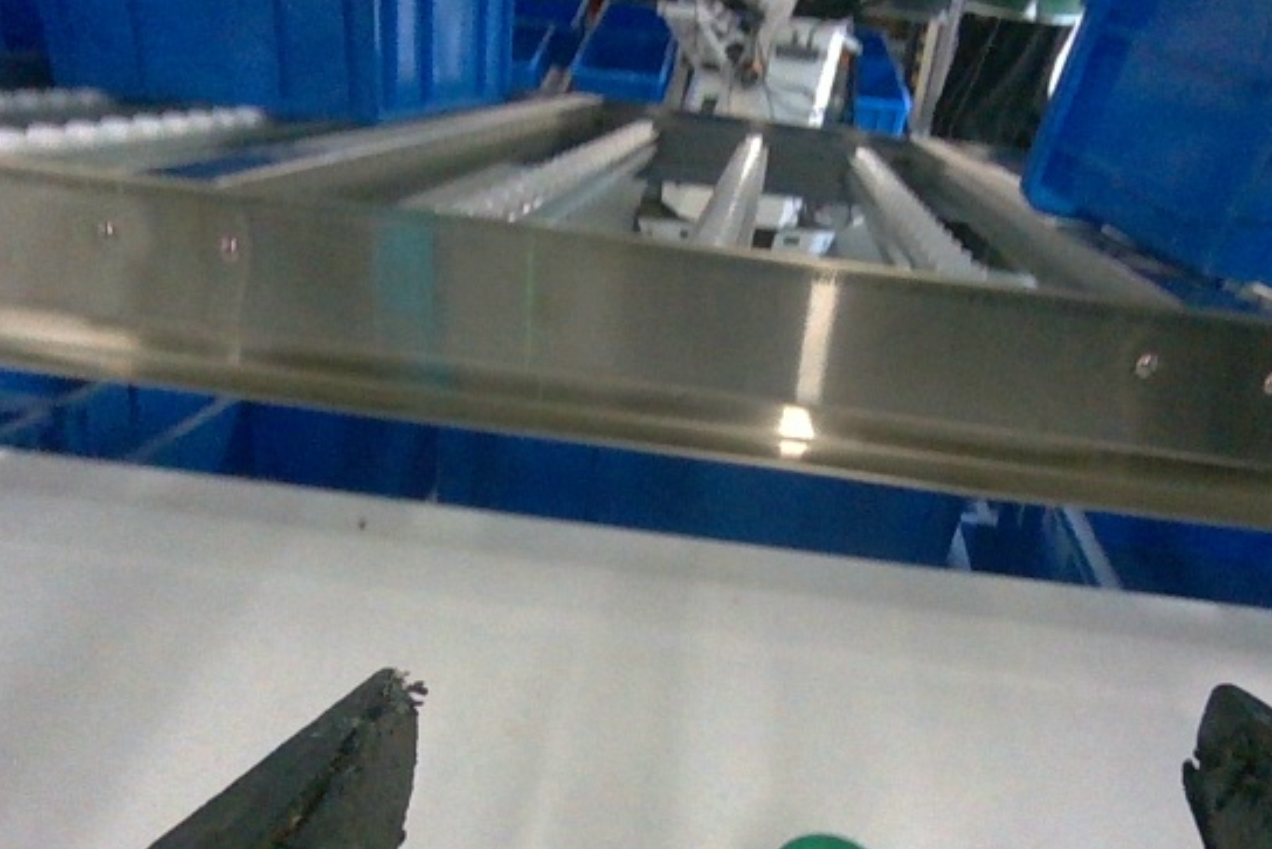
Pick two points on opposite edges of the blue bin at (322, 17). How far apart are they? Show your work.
Physical span ≈ 49.1 cm
Endpoints: (43, 17), (510, 17)
Span in the image = 510 - 43 = 467 px
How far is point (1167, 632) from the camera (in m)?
0.50
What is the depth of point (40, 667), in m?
0.40
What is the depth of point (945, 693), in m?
0.45
